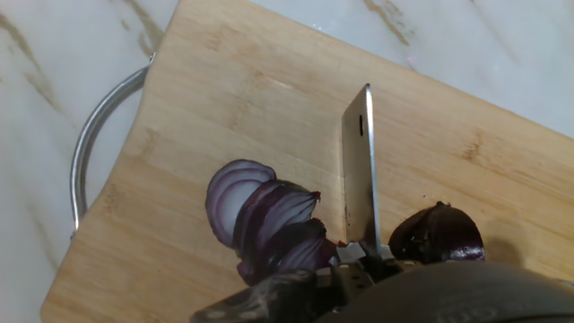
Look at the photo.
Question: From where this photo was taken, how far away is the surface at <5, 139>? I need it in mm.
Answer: It's roughly 271 mm from the lens.

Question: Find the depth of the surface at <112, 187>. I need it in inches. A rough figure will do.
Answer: About 10 in.

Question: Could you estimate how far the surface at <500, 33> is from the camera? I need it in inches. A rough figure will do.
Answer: Its depth is about 11 in.

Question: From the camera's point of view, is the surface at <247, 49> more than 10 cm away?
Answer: yes

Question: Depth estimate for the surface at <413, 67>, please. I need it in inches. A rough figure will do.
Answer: I'd say 11 in.

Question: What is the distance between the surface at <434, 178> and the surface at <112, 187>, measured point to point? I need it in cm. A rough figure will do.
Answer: About 20 cm.

